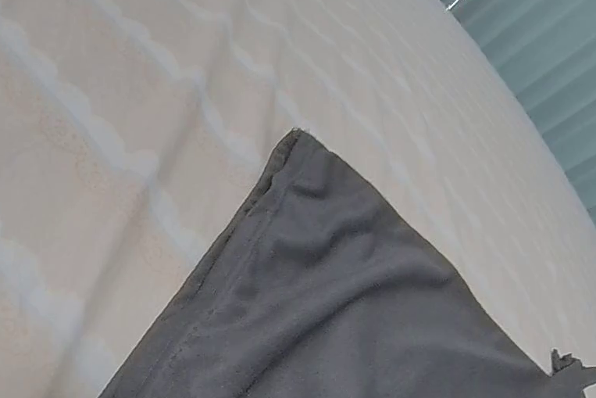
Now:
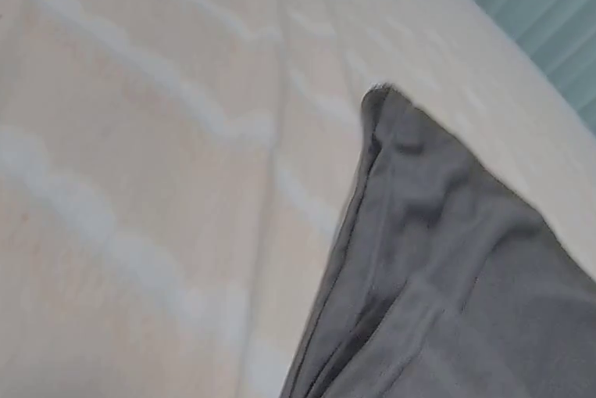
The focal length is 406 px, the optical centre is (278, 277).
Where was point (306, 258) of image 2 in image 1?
[158, 280]
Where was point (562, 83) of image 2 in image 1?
[557, 138]
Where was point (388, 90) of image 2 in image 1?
[300, 135]
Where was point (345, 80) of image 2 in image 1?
[265, 121]
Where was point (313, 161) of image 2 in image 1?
[197, 195]
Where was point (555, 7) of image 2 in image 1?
[562, 63]
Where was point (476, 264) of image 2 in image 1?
[347, 307]
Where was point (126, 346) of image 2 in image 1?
out of view
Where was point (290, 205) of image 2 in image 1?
[158, 233]
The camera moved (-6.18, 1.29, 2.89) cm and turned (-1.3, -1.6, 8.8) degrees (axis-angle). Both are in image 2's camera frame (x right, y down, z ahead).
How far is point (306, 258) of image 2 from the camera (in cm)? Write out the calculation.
Match in image 1: (158, 280)
Lens distortion: small
With the camera's turn undone = (158, 280) rotated by (1.3, 1.6, -8.8) degrees = (171, 288)
Shift in x = 171 − 306 = -135 px
Pixels from centre = 171 − 278 = -107 px
Depth = (focal length × move right − pixels from centre × move ahead) / shift = (406 × (-6.18) − (-107) × 2.89) / (-135) = (-2509.08 − (-309.23)) / (-135) = -2199.85 / (-135) = 16.3 cm
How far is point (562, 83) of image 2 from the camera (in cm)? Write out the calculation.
Match in image 1: (557, 138)
Lens distortion: too large to triangulate
Depth by eye ≈ 128.4 cm
